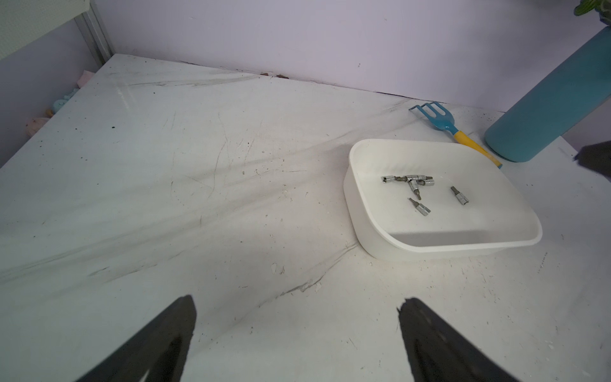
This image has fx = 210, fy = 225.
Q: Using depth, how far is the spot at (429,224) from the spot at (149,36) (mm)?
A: 629
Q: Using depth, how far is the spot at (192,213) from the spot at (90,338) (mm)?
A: 137
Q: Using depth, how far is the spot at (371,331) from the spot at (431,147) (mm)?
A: 271
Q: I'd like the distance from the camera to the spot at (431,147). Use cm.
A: 34.5
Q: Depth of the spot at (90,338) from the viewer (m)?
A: 0.192
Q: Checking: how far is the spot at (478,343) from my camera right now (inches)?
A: 9.5
